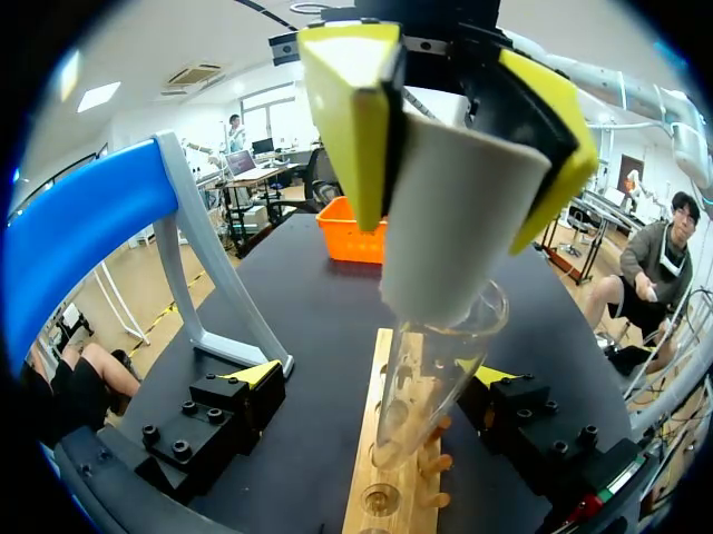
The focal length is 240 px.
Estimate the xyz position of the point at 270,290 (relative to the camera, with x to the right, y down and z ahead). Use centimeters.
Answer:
(-16.6, 2.2, 37.8)

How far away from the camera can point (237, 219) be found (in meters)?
2.169

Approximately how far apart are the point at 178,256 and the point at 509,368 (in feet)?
1.343

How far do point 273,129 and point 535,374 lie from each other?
625.6 cm

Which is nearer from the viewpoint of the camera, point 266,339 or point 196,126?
point 266,339

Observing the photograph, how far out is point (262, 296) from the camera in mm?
366

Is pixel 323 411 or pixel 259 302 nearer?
pixel 323 411

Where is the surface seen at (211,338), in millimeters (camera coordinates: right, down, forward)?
(-216, 84, 267)

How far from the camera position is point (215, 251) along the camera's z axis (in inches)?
6.72

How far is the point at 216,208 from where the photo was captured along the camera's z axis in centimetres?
351.7

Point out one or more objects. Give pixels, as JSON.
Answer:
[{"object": "white stopper", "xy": [456, 235]}, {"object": "rack", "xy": [390, 501]}, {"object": "clear glass test tube", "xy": [429, 378]}]

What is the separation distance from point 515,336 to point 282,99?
243.08 inches

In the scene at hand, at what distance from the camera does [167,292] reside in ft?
5.298

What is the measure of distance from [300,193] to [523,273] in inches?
159.73

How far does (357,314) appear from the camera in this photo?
33.3 cm

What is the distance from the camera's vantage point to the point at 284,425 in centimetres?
19.5

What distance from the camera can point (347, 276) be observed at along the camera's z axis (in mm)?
410

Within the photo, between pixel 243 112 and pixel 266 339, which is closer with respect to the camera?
pixel 266 339
